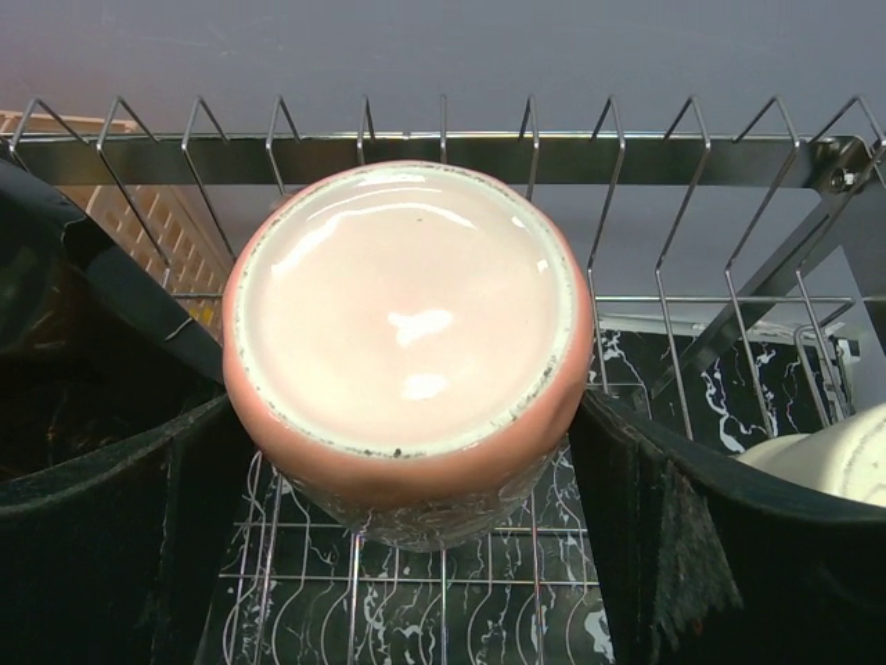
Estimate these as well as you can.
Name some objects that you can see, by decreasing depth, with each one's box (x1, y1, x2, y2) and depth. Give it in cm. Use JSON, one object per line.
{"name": "metal dish rack", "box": [4, 97, 886, 664], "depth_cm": 47.7}
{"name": "beige plastic basket", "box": [0, 111, 233, 341], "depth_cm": 44.3}

